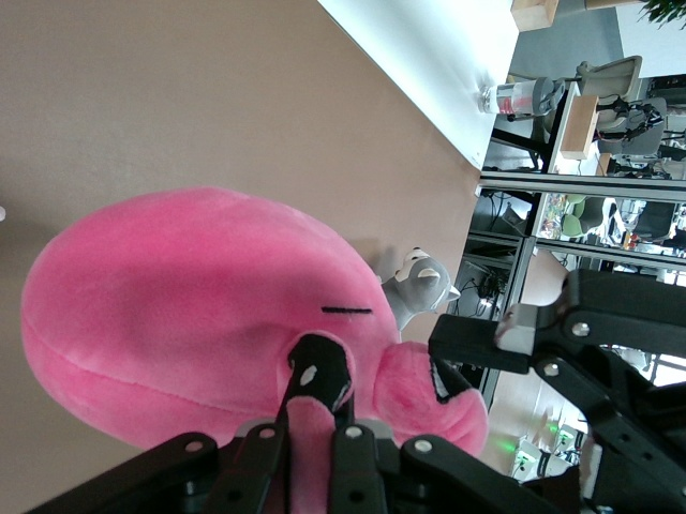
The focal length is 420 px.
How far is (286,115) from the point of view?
0.64m

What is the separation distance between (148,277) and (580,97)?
194.7cm

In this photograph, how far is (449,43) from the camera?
0.96 meters

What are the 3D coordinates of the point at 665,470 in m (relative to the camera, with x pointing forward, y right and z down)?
(0.214, 0.165, 0.108)

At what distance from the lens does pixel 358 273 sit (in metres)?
0.20

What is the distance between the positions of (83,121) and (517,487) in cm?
51.5

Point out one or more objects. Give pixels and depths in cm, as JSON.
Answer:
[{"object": "pink plush", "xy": [182, 311], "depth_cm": 17.9}]

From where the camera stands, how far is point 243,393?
6.79 inches

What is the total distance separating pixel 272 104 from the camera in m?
0.62

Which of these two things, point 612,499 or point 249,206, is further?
point 612,499

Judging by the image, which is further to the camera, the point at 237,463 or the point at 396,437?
the point at 396,437

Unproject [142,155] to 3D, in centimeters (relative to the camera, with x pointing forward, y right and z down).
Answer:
(49.3, -24.4, -12.7)

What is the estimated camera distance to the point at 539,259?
1723 millimetres

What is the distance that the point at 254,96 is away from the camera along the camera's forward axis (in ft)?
1.95

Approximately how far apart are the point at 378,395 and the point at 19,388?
0.46 m

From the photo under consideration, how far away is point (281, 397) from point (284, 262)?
0.06 m

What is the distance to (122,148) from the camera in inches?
18.76

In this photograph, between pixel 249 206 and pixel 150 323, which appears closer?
pixel 150 323
